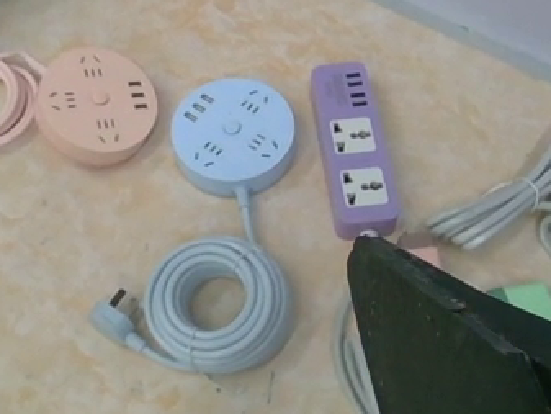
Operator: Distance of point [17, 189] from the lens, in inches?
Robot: 24.6 in
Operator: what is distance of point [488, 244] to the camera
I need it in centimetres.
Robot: 60.3 cm
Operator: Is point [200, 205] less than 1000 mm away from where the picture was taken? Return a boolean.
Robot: true
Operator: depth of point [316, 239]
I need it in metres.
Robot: 0.604 m
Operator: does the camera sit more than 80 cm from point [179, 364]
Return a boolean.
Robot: false
